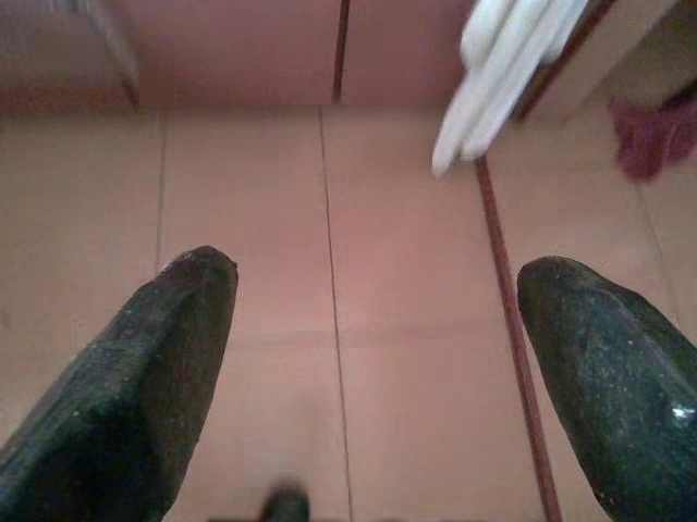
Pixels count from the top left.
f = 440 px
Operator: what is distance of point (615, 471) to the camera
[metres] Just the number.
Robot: 0.064
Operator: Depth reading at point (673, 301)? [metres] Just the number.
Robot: 0.797
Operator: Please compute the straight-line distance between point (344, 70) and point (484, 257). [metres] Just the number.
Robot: 0.411
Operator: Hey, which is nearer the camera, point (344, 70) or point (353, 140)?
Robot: point (344, 70)
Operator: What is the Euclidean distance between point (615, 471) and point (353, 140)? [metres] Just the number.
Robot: 0.845
